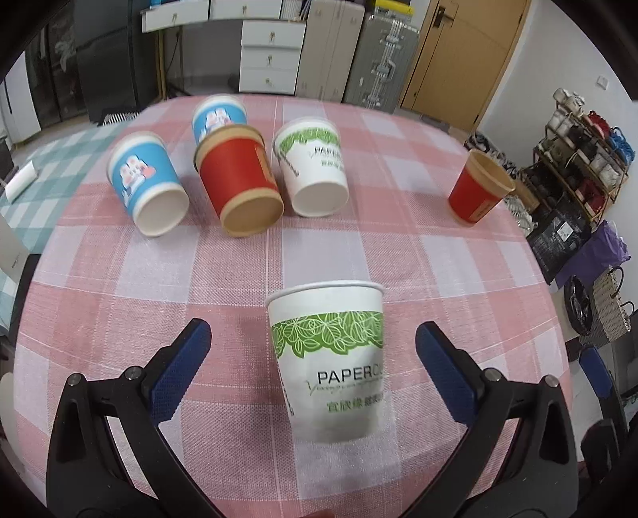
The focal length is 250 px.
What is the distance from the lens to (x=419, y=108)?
182.0cm

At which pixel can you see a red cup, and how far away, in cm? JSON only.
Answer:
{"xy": [239, 183], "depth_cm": 17.6}

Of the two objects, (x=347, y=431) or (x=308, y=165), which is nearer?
(x=347, y=431)

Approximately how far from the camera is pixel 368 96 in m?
1.28

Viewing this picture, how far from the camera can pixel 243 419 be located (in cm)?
13.1

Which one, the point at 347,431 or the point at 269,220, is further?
the point at 269,220

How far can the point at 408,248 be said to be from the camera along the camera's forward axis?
0.785ft

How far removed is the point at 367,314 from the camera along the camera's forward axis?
0.12m

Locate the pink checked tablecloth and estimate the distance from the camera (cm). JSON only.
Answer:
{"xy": [120, 279], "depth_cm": 16.5}

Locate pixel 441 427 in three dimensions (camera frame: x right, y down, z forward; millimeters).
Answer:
(105, 144, 140)

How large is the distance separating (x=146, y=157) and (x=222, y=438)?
0.751 ft

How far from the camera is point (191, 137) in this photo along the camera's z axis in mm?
294

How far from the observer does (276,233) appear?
222 millimetres

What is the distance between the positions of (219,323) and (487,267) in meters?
0.30

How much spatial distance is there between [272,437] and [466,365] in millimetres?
129

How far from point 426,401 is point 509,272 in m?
0.22

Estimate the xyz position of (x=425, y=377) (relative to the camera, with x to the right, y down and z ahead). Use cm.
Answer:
(9.2, 10.4, 16.5)

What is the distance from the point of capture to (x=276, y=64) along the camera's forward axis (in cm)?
112.5
